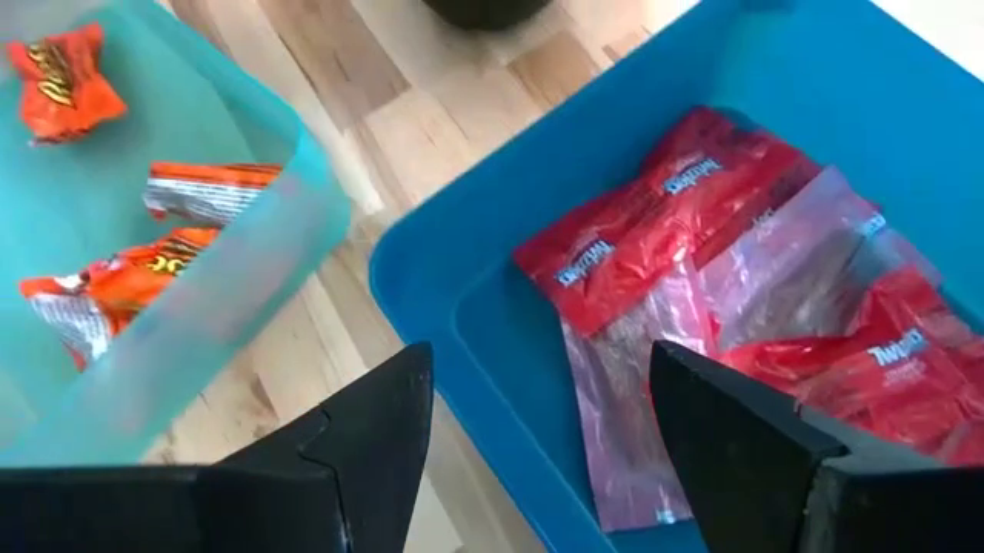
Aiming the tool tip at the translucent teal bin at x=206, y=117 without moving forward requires 16.9 centimeters to the left and 4.3 centimeters up.
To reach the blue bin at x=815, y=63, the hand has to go right.
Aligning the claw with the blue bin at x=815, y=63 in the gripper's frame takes 10.3 centimeters to the right and 6.5 centimeters up.
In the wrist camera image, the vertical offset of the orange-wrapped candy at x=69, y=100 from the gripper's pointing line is 5.1 centimeters up.
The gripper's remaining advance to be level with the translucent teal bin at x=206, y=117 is 18.2 centimeters.
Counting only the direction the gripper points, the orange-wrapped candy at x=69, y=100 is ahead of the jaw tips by 17.9 centimeters.
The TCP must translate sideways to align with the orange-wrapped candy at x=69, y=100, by 23.8 centimeters to the left.
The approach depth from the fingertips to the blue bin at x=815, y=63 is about 10.0 centimeters.
